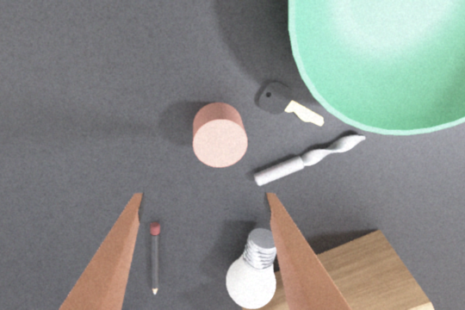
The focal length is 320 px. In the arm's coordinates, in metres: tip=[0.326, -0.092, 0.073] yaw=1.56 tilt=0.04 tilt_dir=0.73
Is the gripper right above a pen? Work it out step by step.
Pen: at (154, 256)
Where the gripper would land: (202, 151)
Error right in the image ≈ -0.043 m
Error up in the image ≈ -0.121 m
Image right, in the arm's axes = (cos(yaw), sin(yaw)) = (cos(1.56), sin(1.56)) = (0.011, 1.000)
Image up, in the arm's axes = (-sin(yaw), cos(yaw)) = (-1.000, 0.011)
Move = error right × image right + error up × image up = -0.043 × (0.011, 1.000) + (-0.121) × (-1.000, 0.011) = (0.121, -0.044) m
Target = tip + move = (0.326, -0.092) + (0.121, -0.044) = (0.447, -0.136) m
Distance to move = √(0.121² + (-0.044)²) = 0.129 m
Lined up (within 0.02 m)? 0.129 ≥ 0.02, so no
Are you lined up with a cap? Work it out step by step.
Cap: at (219, 135)
Where the gripper would land: (202, 151)
Error right in the image ≈ 0.011 m
Error up in the image ≈ 0.012 m
Image right, in the arm's axes = (cos(yaw), sin(yaw)) = (cos(1.56), sin(1.56)) = (0.011, 1.000)
Image up, in the arm's axes = (-sin(yaw), cos(yaw)) = (-1.000, 0.011)
Move = error right × image right + error up × image up = 0.011 × (0.011, 1.000) + 0.012 × (-1.000, 0.011) = (-0.012, 0.011) m
Target = tip + move = (0.326, -0.092) + (-0.012, 0.011) = (0.314, -0.081) m
Distance to move = √((-0.012)² + 0.011²) = 0.016 m
Lined up (within 0.02 m)? 0.016 < 0.02, so yes
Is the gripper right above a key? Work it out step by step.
Key: at (284, 102)
Where the gripper would land: (202, 151)
Error right in the image ≈ 0.059 m
Error up in the image ≈ 0.024 m
Image right, in the arm's axes = (cos(yaw), sin(yaw)) = (cos(1.56), sin(1.56)) = (0.011, 1.000)
Image up, in the arm's axes = (-sin(yaw), cos(yaw)) = (-1.000, 0.011)
Move = error right × image right + error up × image up = 0.059 × (0.011, 1.000) + 0.024 × (-1.000, 0.011) = (-0.023, 0.059) m
Target = tip + move = (0.326, -0.092) + (-0.023, 0.059) = (0.303, -0.033) m
Distance to move = √((-0.023)² + 0.059²) = 0.063 m
Lined up (within 0.02 m)? 0.063 ≥ 0.02, so no
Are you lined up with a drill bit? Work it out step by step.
Drill bit: at (306, 159)
Where the gripper would land: (202, 151)
Error right in the image ≈ 0.080 m
Error up in the image ≈ -0.021 m
Image right, in the arm's axes = (cos(yaw), sin(yaw)) = (cos(1.56), sin(1.56)) = (0.011, 1.000)
Image up, in the arm's axes = (-sin(yaw), cos(yaw)) = (-1.000, 0.011)
Move = error right × image right + error up × image up = 0.080 × (0.011, 1.000) + (-0.021) × (-1.000, 0.011) = (0.022, 0.080) m
Target = tip + move = (0.326, -0.092) + (0.022, 0.080) = (0.348, -0.012) m
Distance to move = √(0.022² + 0.080²) = 0.083 m
Lined up (within 0.02 m)? 0.083 ≥ 0.02, so no
